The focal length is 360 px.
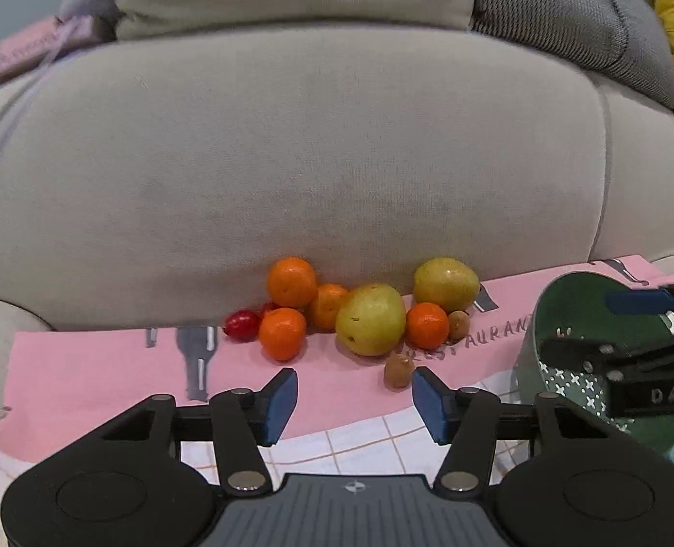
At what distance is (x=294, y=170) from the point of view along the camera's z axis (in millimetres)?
298

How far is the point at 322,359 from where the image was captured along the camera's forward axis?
30.7 cm

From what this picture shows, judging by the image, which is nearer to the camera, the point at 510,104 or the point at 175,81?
the point at 175,81

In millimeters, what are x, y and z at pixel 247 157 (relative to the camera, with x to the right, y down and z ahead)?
(-75, -97, 286)

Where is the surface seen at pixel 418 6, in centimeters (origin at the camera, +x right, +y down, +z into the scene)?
(8.0, -27.5, 28.9)

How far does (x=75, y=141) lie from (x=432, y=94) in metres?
0.332

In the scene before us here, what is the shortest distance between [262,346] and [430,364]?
0.144m

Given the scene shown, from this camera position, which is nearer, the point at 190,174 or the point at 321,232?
the point at 190,174

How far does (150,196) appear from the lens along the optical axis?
279mm

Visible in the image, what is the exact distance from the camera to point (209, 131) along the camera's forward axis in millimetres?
273

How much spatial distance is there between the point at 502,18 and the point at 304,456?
0.483 meters

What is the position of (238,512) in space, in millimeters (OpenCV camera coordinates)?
(-17, 40, 50)

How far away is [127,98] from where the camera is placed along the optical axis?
249 millimetres

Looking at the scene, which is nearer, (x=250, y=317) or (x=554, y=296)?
(x=554, y=296)

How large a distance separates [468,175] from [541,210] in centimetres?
11.5

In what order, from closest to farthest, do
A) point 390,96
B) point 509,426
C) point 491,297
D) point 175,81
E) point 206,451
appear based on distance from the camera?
point 509,426 < point 206,451 < point 175,81 < point 390,96 < point 491,297

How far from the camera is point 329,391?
0.283 m

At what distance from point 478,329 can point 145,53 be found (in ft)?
1.333

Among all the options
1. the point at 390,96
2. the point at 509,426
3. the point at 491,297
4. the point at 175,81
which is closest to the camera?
the point at 509,426

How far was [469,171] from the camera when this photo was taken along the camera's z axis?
332 mm

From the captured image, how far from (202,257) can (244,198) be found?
0.215ft

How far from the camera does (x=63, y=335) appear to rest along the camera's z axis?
0.281m

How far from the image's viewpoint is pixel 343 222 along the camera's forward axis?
1.064 feet
